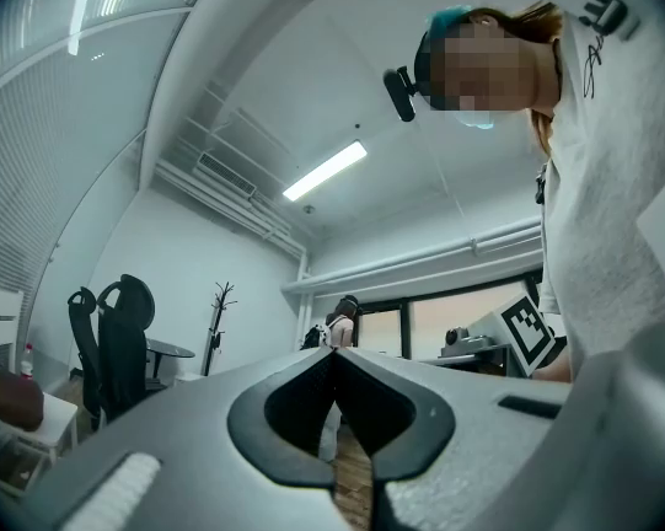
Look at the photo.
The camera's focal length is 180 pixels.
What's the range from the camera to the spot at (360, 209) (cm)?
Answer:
328.8 centimeters
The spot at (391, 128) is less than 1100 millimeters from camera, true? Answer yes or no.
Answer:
No
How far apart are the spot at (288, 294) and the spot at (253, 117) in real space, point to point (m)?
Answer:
3.038 meters
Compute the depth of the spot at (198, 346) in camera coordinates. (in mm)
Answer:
2126 millimeters
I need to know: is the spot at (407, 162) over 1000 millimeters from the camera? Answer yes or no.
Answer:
Yes
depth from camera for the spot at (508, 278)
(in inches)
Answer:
72.8 inches
